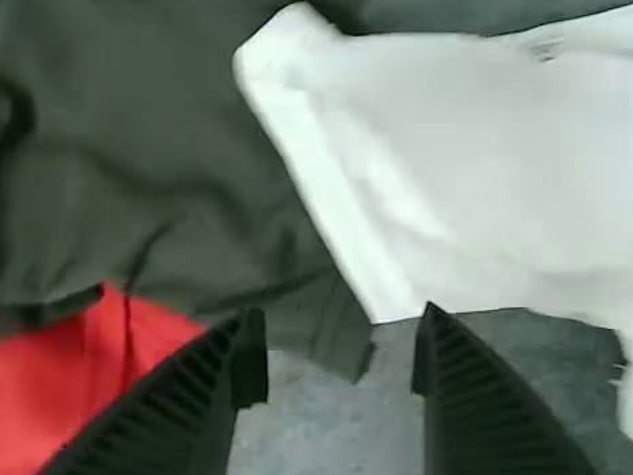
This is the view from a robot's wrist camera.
The red shirt at (8, 425) appears at a camera distance of 0.220 m.
When the point at (172, 445) and the dark olive shirt at (76, 140) are compared by distance to the camera, the closer is the point at (172, 445).
The point at (417, 260) has a depth from the camera of 0.213 m.
The point at (349, 372) and the red shirt at (8, 425) are 0.125 m apart.
